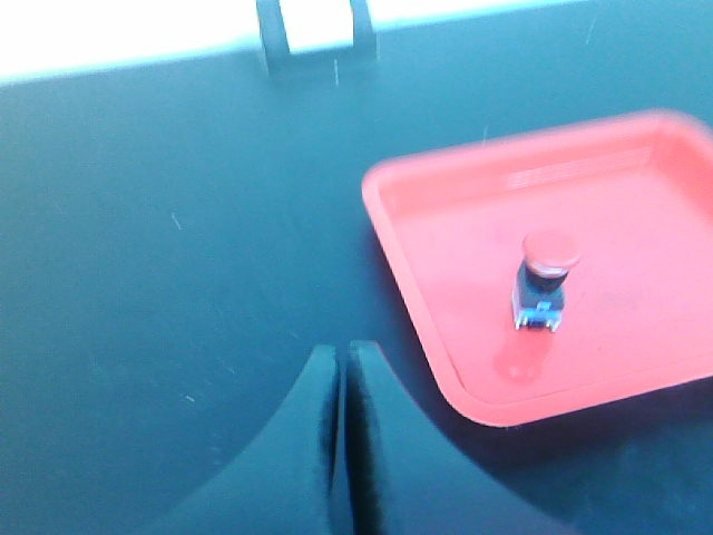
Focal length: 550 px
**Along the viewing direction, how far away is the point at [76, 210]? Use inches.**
21.4 in

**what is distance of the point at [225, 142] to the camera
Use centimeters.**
61.3 cm

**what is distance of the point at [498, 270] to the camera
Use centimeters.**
44.8 cm

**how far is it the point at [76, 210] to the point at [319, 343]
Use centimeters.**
29.7 cm

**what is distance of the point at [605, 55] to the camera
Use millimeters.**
701 mm

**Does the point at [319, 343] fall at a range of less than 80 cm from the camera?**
yes

